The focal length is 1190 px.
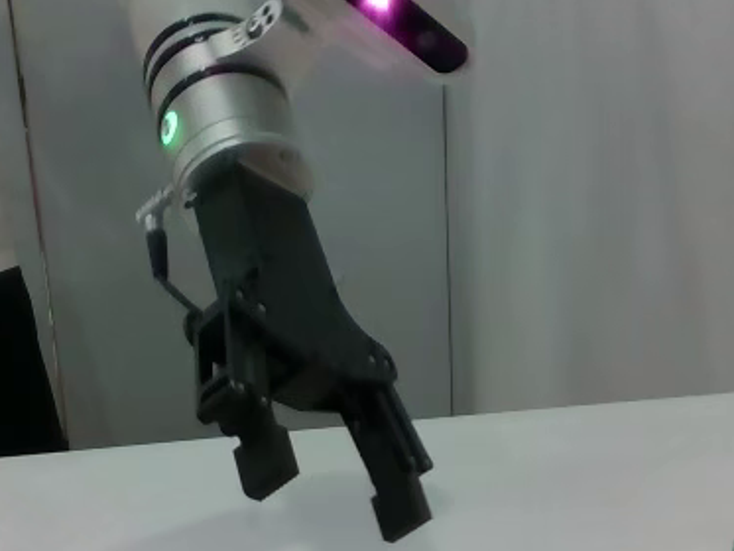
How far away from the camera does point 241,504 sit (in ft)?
2.430

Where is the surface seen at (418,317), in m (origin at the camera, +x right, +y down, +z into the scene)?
(0.099, 0.082, 2.310)

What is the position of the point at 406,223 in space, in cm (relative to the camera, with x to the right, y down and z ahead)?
(7.4, -9.9, 227.7)

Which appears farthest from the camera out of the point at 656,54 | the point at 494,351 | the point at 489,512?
the point at 494,351

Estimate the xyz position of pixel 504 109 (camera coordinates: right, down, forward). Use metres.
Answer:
(0.215, -0.261, 1.920)

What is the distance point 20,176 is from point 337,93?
0.606m

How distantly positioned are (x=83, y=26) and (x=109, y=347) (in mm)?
598

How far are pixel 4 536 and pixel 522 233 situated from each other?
126.7cm

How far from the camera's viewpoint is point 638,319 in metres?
1.470

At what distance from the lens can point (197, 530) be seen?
2.308ft

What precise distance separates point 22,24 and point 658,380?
133.3 centimetres

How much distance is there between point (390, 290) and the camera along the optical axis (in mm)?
2298

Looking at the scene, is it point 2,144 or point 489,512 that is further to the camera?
point 2,144

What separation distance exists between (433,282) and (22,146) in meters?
0.812

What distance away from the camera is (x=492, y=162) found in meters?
1.984

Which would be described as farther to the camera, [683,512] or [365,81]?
[365,81]

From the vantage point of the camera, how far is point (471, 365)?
2177 millimetres

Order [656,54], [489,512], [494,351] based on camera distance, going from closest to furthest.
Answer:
[489,512] < [656,54] < [494,351]

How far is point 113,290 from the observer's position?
2243mm

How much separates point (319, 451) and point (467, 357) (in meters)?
1.375

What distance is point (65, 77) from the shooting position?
2170 mm

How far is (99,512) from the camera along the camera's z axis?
729 millimetres

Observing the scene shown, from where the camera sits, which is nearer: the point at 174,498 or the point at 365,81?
the point at 174,498
